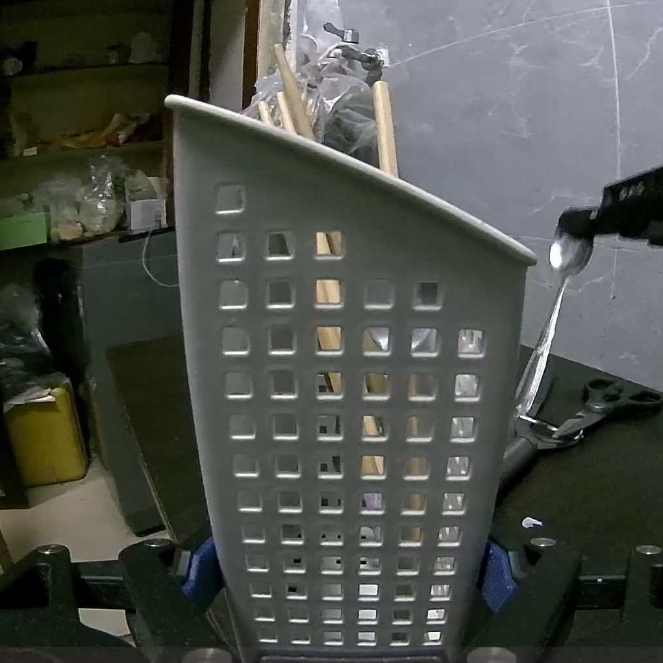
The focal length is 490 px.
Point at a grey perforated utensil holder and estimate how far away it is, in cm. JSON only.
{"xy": [353, 314], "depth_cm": 8.4}
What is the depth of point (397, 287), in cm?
8.3
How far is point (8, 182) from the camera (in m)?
1.47
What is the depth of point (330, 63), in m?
0.60
